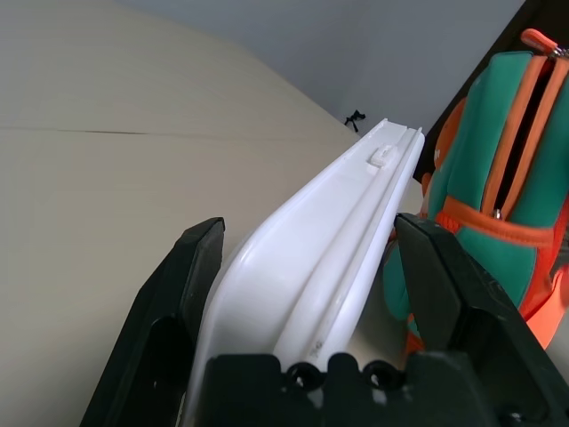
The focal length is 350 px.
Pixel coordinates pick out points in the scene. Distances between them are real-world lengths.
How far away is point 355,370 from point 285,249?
0.139ft

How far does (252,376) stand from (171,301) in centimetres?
2.9

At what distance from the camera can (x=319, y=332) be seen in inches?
3.08

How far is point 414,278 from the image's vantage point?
106mm

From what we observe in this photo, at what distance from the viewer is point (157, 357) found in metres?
0.074

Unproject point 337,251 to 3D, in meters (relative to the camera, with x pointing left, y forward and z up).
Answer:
(-0.014, 0.098, -0.010)

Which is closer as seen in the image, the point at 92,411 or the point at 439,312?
the point at 92,411

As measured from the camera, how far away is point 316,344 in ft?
0.249

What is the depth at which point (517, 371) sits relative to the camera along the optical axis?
0.215ft

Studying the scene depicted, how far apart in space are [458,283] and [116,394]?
0.245 ft

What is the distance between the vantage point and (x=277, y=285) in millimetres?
89

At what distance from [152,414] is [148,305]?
2.2cm

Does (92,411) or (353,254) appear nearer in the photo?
(92,411)

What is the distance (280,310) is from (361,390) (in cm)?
3.1

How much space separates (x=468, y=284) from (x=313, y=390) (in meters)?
0.047

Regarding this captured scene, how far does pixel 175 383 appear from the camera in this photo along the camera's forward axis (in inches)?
3.21

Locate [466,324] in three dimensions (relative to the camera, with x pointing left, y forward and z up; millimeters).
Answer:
(-40, 77, -24)

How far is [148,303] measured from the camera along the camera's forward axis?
0.079 m

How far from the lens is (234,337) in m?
0.082

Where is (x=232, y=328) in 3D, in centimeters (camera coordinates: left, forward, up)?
(1.3, 8.3, -2.7)

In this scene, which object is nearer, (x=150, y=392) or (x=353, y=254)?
(x=150, y=392)
